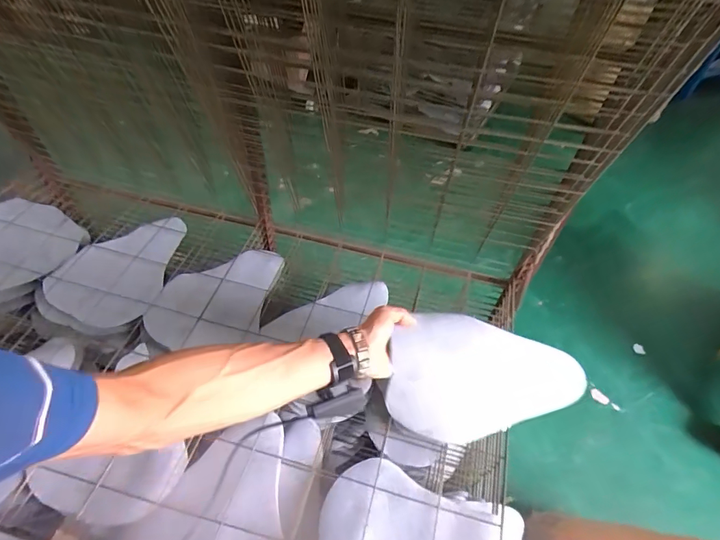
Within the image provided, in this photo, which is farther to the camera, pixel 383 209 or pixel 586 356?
pixel 586 356

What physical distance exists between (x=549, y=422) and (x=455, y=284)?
0.800 m

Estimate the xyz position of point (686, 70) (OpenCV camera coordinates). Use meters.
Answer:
(0.332, -0.203, 0.423)

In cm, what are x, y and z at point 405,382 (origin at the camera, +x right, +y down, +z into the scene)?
(6.5, 16.2, 59.9)

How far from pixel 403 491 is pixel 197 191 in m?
0.794

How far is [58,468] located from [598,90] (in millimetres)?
967

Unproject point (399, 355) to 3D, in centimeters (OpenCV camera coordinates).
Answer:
(5.7, 12.2, 59.3)

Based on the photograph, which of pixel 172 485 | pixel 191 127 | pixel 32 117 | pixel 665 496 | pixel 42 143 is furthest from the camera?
pixel 665 496

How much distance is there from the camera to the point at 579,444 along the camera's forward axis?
54.97 inches

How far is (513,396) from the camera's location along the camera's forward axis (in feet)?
2.091

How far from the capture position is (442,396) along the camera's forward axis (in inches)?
24.68

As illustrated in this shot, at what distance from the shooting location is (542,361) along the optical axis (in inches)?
25.68

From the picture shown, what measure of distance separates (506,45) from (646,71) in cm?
17.8

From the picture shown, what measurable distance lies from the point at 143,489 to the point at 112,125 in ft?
2.233

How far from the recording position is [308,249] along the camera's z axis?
105.4cm

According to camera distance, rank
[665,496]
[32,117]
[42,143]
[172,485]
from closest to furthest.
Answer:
[172,485], [32,117], [42,143], [665,496]

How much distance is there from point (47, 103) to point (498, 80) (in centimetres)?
87.9

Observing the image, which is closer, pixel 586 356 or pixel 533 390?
pixel 533 390

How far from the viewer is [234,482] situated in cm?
64.2

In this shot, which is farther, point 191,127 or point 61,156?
point 61,156

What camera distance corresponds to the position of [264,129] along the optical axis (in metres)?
0.742

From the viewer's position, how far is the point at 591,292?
2006 millimetres

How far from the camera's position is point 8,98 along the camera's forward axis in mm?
880
